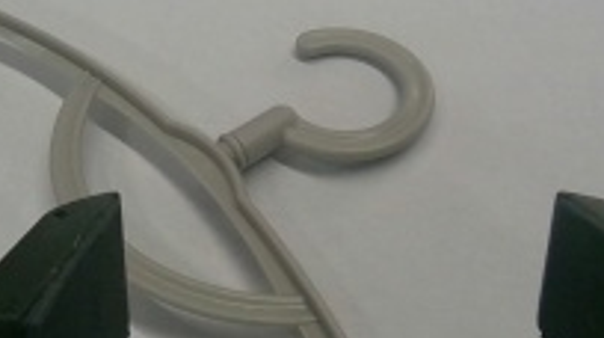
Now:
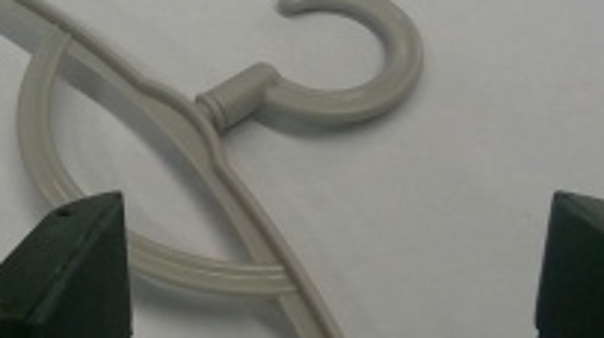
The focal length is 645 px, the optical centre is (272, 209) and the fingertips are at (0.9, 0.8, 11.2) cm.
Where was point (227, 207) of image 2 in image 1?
[249, 240]
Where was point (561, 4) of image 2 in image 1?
[565, 47]
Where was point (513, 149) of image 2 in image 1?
[522, 185]
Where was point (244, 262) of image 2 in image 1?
[265, 293]
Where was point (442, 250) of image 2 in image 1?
[456, 282]
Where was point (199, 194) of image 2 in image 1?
[223, 229]
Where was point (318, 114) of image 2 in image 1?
[335, 152]
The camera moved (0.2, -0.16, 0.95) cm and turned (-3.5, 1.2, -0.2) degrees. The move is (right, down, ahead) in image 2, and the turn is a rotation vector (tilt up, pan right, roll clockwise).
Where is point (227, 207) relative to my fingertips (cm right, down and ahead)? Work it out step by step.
Match in image 1: (249, 240)
Lens distortion: small
Corrected for the turn = (249, 240) rotated by (3.5, -1.2, 0.2) degrees = (235, 200)
Shift in x = 235 - 227 = 8 px, too small to triangulate
Estimated depth ~ 19.2 cm
Right of the camera = (x - centre x) * depth / focal length = (227 - 272) * 19.2 / 645 = -1.3 cm
Down from the camera = (y - centre y) * depth / focal length = (207 - 209) * 19.2 / 645 = -0.1 cm
Offset = (right, down, depth) - fingertips = (-1.3, -0.1, 19.2) - (0.9, 0.8, 11.2) = (-2.2, -0.9, 8.0) cm
Between the fingers? no
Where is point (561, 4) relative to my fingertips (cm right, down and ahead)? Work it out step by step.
Match in image 1: (565, 47)
Lens distortion: small
Corrected for the turn = (565, 47) rotated by (3.5, -1.2, 0.2) degrees = (554, 7)
Shift in x = 554 - 561 = -7 px, too small to triangulate
Estimated depth ~ 22.8 cm
Right of the camera = (x - centre x) * depth / focal length = (561 - 272) * 22.8 / 645 = 10.2 cm
Down from the camera = (y - centre y) * depth / focal length = (4 - 209) * 22.8 / 645 = -7.2 cm
Offset = (right, down, depth) - fingertips = (10.2, -7.2, 22.8) - (0.9, 0.8, 11.2) = (9.3, -8.0, 11.6) cm
Between the fingers? no
